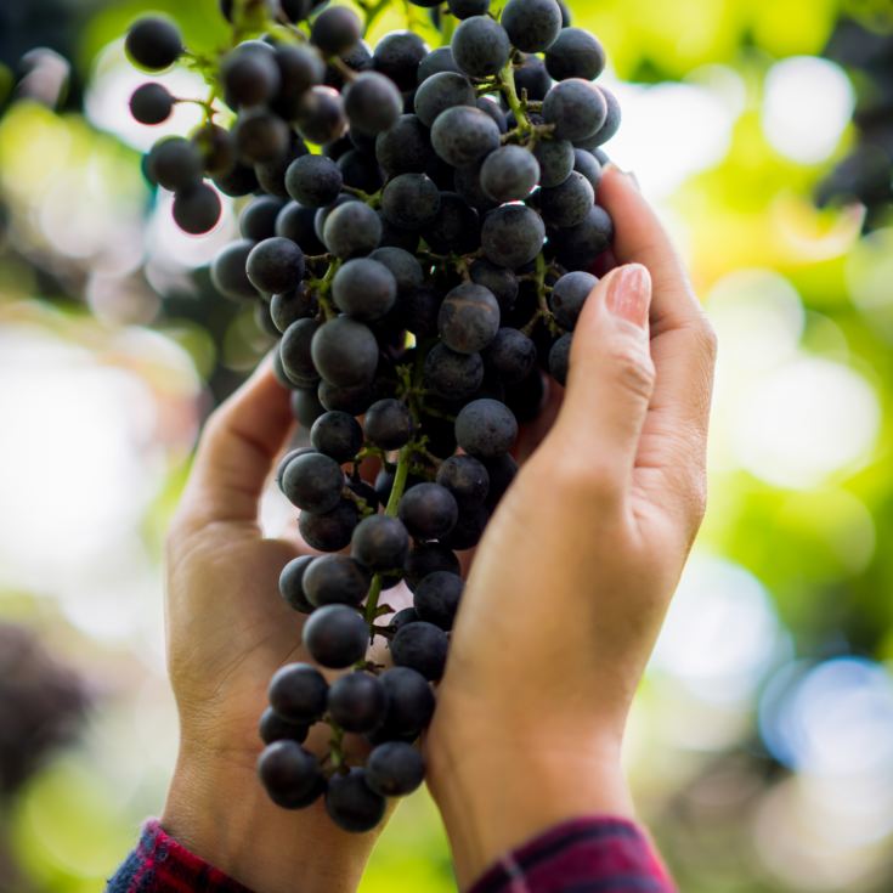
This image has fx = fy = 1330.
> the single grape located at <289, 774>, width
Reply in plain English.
Edge to edge, the single grape located at <289, 774> spans 0.017 m.
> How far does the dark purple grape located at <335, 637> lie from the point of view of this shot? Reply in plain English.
In camera coordinates, the dark purple grape located at <335, 637> has a depth of 0.308 m.
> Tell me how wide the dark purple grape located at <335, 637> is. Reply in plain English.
The dark purple grape located at <335, 637> measures 0.015 m across.
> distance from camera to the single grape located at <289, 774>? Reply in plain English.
The distance from the camera to the single grape located at <289, 774> is 0.305 m.
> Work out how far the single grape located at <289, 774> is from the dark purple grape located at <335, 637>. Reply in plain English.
In the real scene, the single grape located at <289, 774> and the dark purple grape located at <335, 637> are separated by 0.033 m, point to point.
